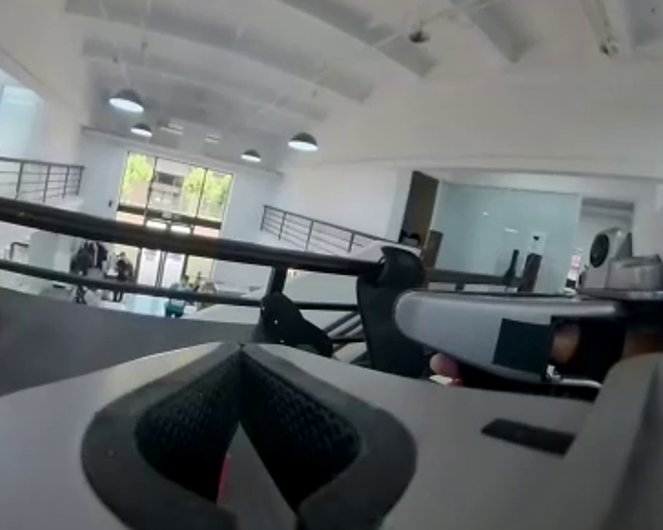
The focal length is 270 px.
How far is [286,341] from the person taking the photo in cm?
88.8

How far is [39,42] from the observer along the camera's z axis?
4.811 feet

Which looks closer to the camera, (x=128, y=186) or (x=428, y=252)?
(x=428, y=252)

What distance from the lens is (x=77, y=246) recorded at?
15.398 ft

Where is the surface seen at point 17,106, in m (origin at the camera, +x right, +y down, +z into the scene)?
(-5.007, -2.462, 2.071)

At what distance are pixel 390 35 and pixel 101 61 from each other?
5076 millimetres

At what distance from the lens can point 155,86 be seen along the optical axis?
4.139m

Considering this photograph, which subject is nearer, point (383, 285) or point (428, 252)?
point (383, 285)

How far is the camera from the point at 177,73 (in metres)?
3.733

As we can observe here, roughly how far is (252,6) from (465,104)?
10.743ft

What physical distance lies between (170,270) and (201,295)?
21.257 feet

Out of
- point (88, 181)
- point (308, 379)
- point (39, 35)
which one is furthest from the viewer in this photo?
point (88, 181)

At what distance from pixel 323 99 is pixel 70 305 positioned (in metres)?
5.635

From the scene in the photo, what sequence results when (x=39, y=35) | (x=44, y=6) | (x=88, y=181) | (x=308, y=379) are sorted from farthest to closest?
(x=88, y=181)
(x=39, y=35)
(x=44, y=6)
(x=308, y=379)

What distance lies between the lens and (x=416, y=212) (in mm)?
5266

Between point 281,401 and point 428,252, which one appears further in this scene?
point 428,252

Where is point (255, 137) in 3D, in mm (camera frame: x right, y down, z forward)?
(-1761, -3175, 6220)

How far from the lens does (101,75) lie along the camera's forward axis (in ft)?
11.693

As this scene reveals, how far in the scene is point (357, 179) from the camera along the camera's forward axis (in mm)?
5335

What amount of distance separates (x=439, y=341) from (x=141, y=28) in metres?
4.895

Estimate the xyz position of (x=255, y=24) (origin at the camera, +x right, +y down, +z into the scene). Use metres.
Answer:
(-0.837, -3.391, 2.911)

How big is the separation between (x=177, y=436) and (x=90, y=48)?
6.114 metres

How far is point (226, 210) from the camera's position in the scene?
618.4cm
